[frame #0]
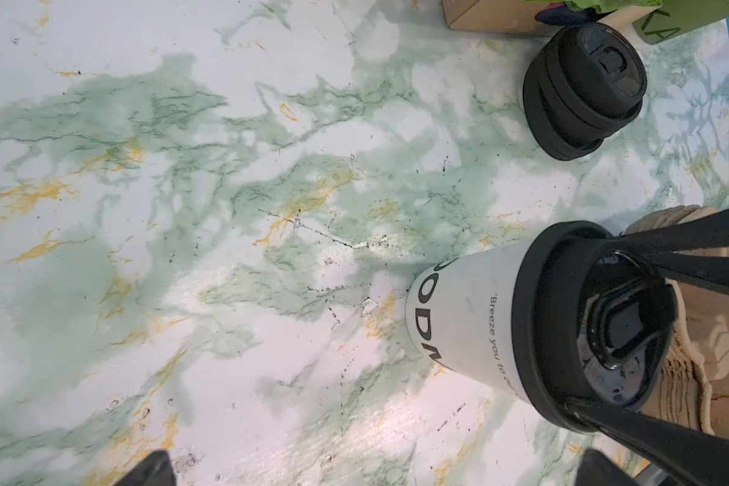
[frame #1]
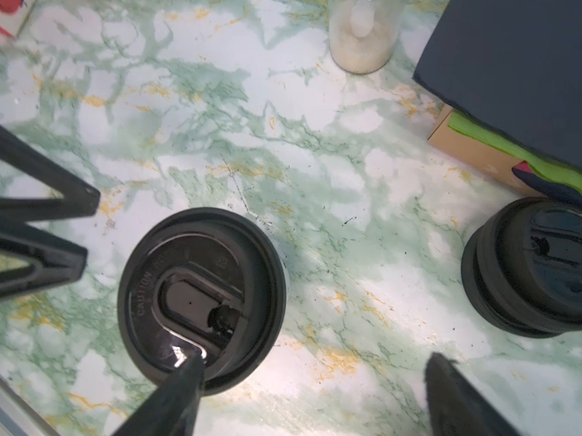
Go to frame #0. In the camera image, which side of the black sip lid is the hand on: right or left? left
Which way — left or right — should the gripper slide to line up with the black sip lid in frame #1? left
